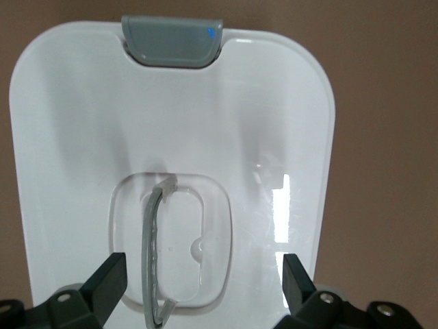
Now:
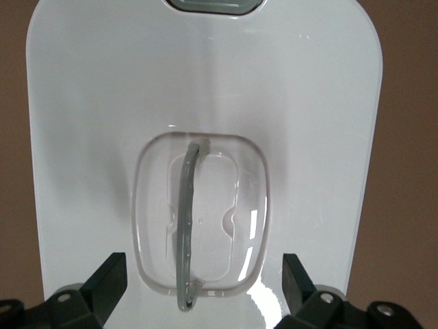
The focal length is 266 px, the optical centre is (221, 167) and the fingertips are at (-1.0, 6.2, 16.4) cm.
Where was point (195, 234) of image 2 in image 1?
[165, 261]
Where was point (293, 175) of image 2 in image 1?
[253, 209]
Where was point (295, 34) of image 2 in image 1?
[251, 84]
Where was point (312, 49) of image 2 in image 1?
[267, 97]
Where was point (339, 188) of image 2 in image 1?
[296, 220]
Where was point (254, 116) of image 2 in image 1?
[217, 157]
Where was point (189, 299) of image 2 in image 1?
[158, 320]
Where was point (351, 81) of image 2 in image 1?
[305, 124]
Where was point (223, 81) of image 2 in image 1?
[187, 127]
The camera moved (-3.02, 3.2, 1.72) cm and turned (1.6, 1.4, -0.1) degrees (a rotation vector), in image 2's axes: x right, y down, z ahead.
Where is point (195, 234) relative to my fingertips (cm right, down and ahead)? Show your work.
In image 1: (165, 261)
Lens distortion: small
Without the rotation = (165, 261) rotated by (-1.6, -1.4, 0.1) degrees = (157, 270)
Shift in x = 157 - 195 = -38 px
Pixels from centre = 157 - 221 = -64 px
Depth = (focal length * move right - pixels from centre * move ahead) / shift = (266 * (-3.02) - (-64) * 1.72) / (-38) = (-803.32 - (-110.08)) / (-38) = -693.24 / (-38) = 18.2 cm
Right of the camera = (x - centre x) * depth / focal length = (195 - 221) * 18.2 / 266 = -1.8 cm
Down from the camera = (y - centre y) * depth / focal length = (234 - 167) * 18.2 / 266 = 4.6 cm
Offset = (right, down, depth) - fingertips = (-1.8, 4.6, 18.2) - (-1.0, 6.2, 16.4) = (-0.8, -1.6, 1.8) cm
Between the fingers? no
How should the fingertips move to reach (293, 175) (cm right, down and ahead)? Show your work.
In image 1: (253, 209)
Lens distortion: small
Without the rotation = (253, 209) rotated by (-1.6, -1.4, 0.1) degrees = (246, 217)
Shift in x = 246 - 293 = -47 px
Pixels from centre = 246 - 221 = 25 px
Depth = (focal length * move right - pixels from centre * move ahead) / shift = (266 * (-3.02) - 25 * 1.72) / (-47) = (-803.32 - 43) / (-47) = -846.32 / (-47) = 18.0 cm
Right of the camera = (x - centre x) * depth / focal length = (293 - 221) * 18.0 / 266 = 4.9 cm
Down from the camera = (y - centre y) * depth / focal length = (175 - 167) * 18.0 / 266 = 0.5 cm
Offset = (right, down, depth) - fingertips = (4.9, 0.5, 18.0) - (-1.0, 6.2, 16.4) = (5.9, -5.7, 1.6) cm
Between the fingers? no
